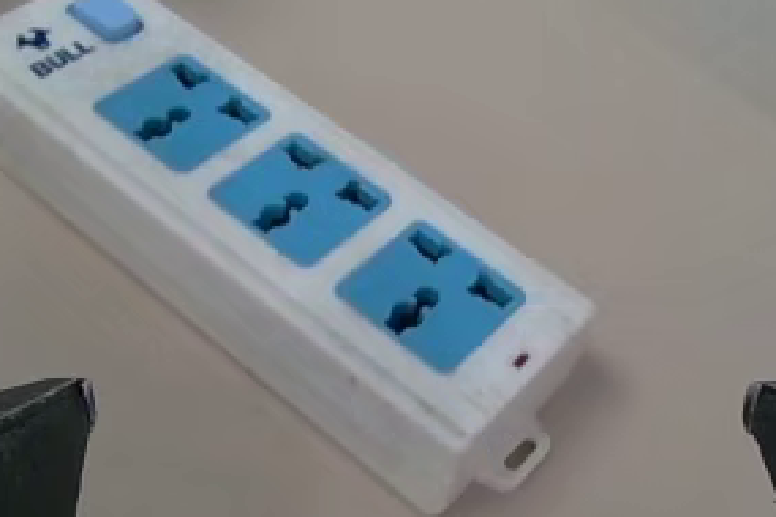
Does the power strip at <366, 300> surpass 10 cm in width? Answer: no
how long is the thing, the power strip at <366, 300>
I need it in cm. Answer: 18.6 cm
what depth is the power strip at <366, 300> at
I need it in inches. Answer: 9.9 in
